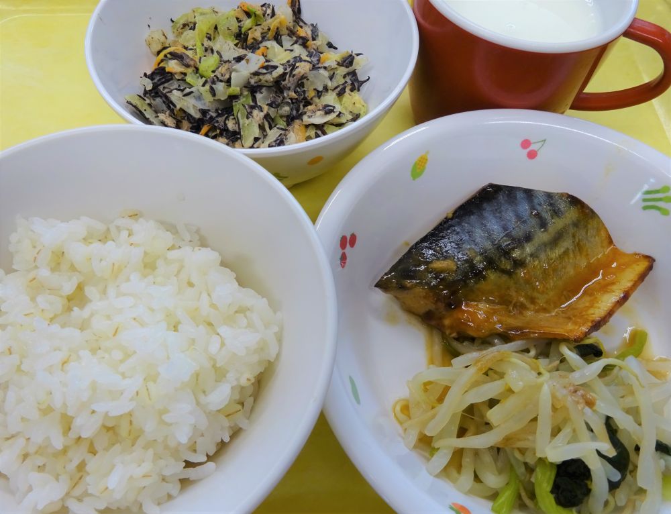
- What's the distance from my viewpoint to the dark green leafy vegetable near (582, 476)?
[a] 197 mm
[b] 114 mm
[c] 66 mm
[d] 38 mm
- a
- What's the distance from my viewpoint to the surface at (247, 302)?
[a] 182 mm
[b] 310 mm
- a
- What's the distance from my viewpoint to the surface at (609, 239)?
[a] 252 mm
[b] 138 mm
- a
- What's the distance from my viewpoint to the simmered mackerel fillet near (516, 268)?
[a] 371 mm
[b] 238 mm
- b
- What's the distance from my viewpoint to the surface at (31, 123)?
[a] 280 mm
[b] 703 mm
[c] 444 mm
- a
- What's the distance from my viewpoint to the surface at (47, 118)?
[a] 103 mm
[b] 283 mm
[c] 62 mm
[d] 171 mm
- b
